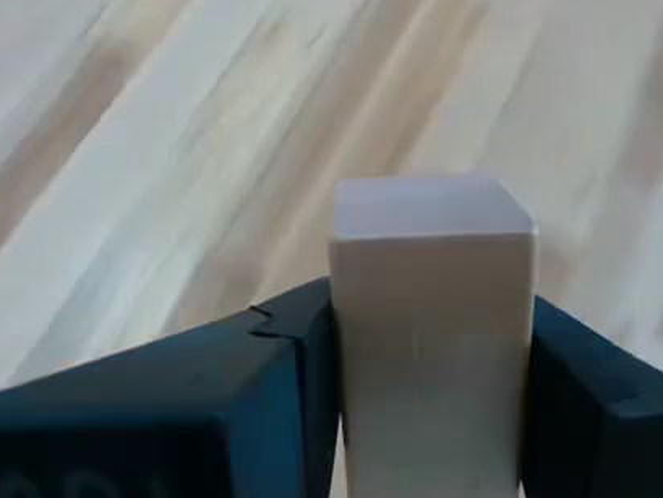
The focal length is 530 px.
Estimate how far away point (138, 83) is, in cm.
32.2
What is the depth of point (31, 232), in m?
0.29
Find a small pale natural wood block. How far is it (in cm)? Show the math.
Position in the image: (433, 234)
Edge pixels: (342, 339), (529, 339)
Size in the image = 529 - 342 = 187 px
True size ≈ 2.9 cm
Distance from the camera = focal length · true size / size in the image = 530 · 2.9 / 187 = 8.2 cm
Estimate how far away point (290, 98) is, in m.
0.34
